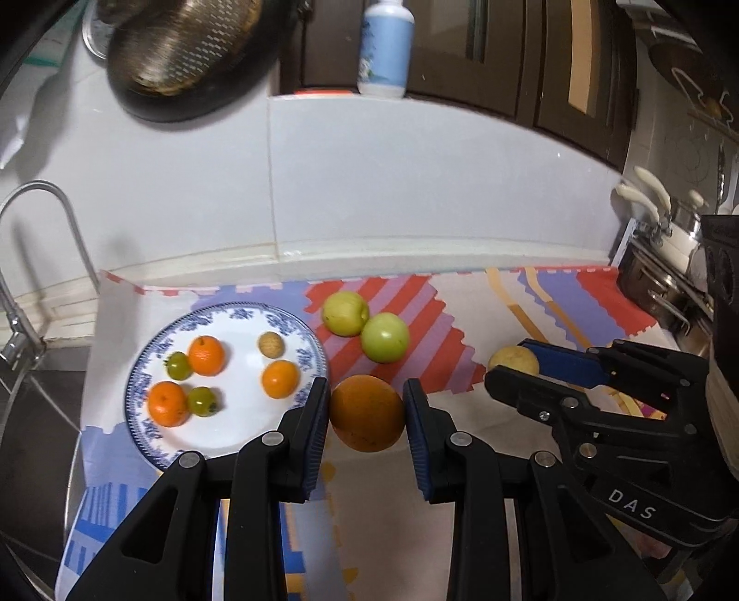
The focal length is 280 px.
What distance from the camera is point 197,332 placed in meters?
0.290

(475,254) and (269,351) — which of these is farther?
(475,254)

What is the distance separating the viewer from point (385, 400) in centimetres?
10.5

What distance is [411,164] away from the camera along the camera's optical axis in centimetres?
31.1

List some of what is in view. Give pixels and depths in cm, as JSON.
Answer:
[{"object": "blue-patterned plate", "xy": [139, 361], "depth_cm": 23.8}, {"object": "large orange", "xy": [367, 413], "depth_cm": 10.1}]

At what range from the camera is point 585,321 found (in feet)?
1.190

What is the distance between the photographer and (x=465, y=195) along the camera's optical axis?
353 mm

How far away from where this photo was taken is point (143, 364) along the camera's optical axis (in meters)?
0.238

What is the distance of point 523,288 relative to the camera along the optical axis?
416 millimetres

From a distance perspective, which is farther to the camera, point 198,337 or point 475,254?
point 475,254

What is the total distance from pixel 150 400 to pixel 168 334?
0.114 m

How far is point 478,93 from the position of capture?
30.6cm

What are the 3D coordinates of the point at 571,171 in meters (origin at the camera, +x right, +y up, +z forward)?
(0.348, 0.242, 0.340)

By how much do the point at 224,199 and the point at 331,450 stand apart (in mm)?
297

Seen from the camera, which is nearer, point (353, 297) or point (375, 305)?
point (353, 297)

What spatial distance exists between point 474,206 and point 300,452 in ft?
1.286

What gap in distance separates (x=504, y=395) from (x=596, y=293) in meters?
0.502

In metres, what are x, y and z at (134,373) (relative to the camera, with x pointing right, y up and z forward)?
(-0.249, -0.064, 0.225)
